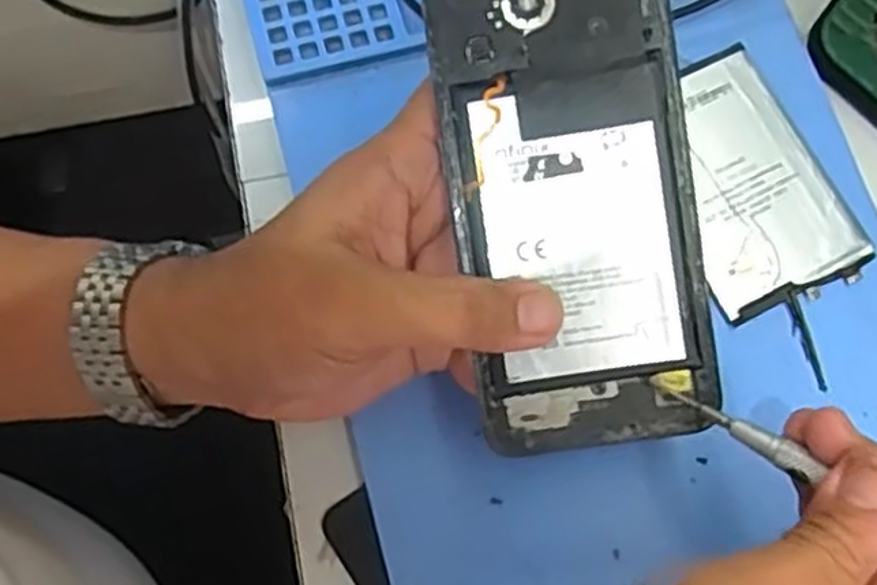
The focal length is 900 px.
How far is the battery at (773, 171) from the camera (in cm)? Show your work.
Opposite edges: (696, 64), (801, 290)
Real size: about 9.9 cm
Size in the image = sqrt((801 - 696)^2 + (290 - 64)^2) = 249 px
Distance from the camera = focal length * real size / size in the image = 900 * 9.9 / 249 = 35.8 cm
